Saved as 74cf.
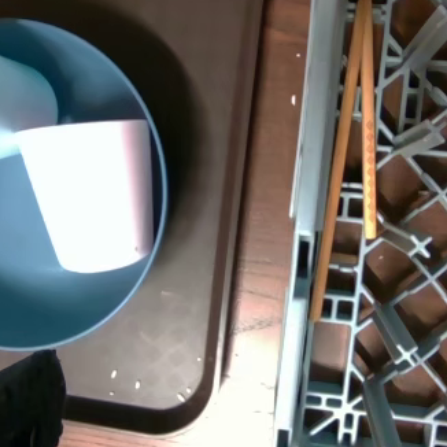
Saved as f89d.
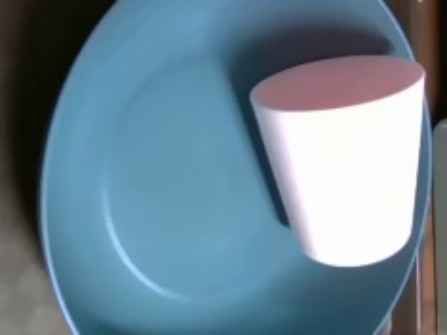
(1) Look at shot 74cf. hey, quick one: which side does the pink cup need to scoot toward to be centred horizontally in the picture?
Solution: right
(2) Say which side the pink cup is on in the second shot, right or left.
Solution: right
